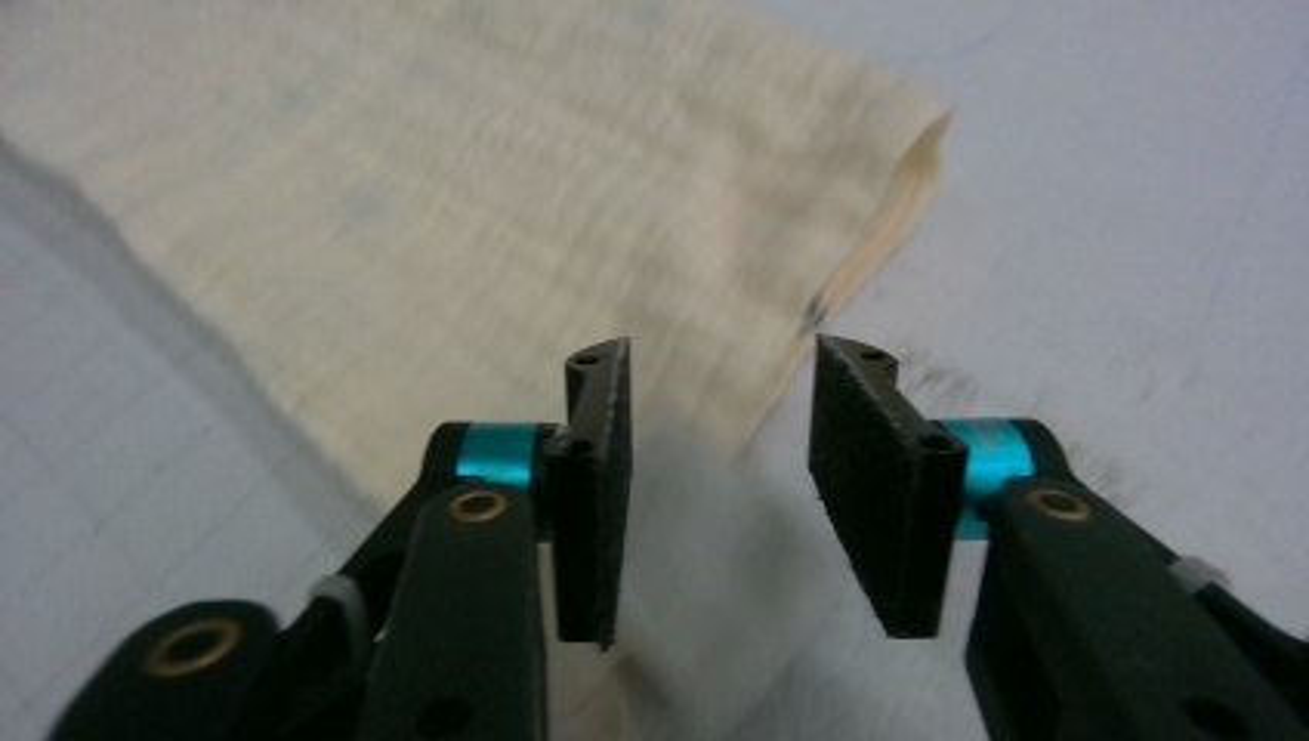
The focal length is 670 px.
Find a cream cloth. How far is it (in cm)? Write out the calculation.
Location: (443, 189)
Edge pixels: (134, 250), (890, 250)
Size in pixels = 890 - 134 = 756 px
Real size ≈ 18.1 cm
Depth = focal length · real size / size in pixels = 670 · 18.1 / 756 = 16.0 cm
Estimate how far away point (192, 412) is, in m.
0.138
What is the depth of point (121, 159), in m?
0.181
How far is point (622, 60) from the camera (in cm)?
19.2
